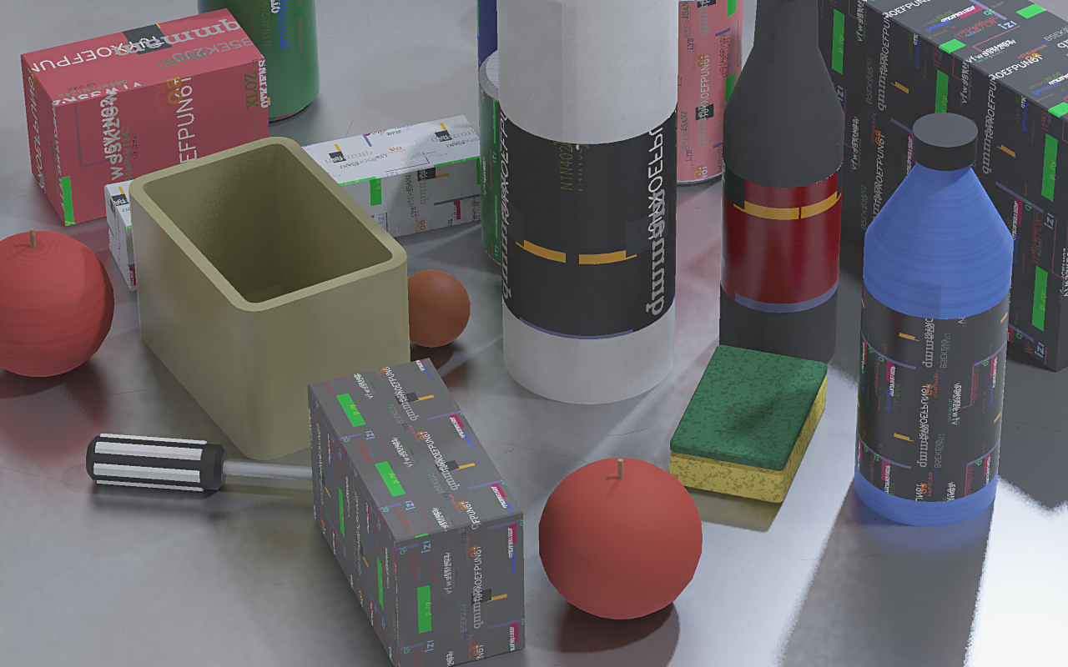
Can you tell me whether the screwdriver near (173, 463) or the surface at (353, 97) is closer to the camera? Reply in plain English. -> Should be the screwdriver near (173, 463).
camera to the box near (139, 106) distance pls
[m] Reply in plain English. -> 2.13 m, roughly.
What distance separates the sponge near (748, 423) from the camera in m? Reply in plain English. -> Maybe 1.95 m.
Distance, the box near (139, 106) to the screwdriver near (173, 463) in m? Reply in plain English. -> The distance is about 0.26 m.
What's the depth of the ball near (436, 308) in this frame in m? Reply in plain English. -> About 2.03 m from the camera.
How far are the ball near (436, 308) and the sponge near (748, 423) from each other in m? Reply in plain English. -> roughly 0.18 m
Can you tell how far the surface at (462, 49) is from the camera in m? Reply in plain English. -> Maybe 2.30 m.
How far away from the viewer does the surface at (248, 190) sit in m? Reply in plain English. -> It's 2.06 m away.
